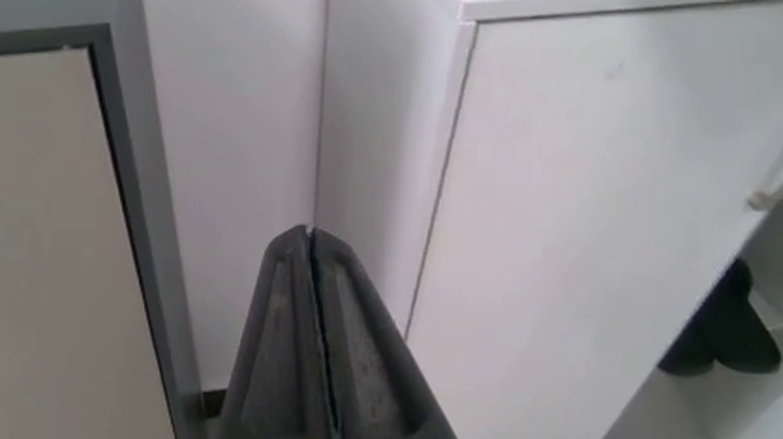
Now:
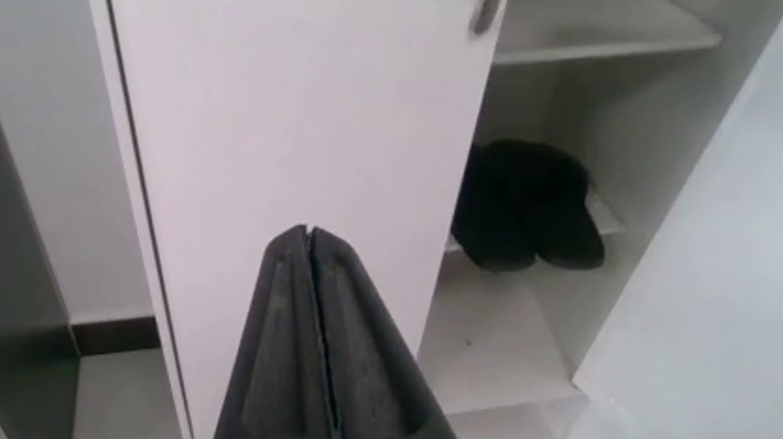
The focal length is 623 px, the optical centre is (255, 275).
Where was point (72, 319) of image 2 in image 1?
[202, 386]
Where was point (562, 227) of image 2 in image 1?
[735, 332]
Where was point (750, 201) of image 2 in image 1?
out of view
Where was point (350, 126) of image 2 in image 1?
[617, 285]
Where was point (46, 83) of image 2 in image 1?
[229, 184]
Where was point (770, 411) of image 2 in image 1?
out of view
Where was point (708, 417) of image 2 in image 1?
out of view
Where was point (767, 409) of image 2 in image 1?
out of view
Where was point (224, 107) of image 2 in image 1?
[516, 276]
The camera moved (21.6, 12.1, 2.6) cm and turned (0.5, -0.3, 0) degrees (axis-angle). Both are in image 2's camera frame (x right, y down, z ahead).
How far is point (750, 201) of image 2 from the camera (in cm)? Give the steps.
In image 1: out of view, so can't triangulate
Depth by eye ≈ 53.6 cm
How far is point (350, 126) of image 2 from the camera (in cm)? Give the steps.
In image 1: (617, 285)
Lens distortion: small
Without the rotation = (617, 285) rotated by (-0.5, 0.3, 0) degrees = (621, 290)
Disparity in x = 621 - 350 = 271 px
Pixels from centre = 621 - 255 = 366 px
Depth = (focal length * move right - pixels from centre * move ahead) / disparity = (623 * 21.6 - 366 * 2.6) / 271 = (13456.8 - 951.6) / 271 = 12505.2 / 271 = 46.1 cm
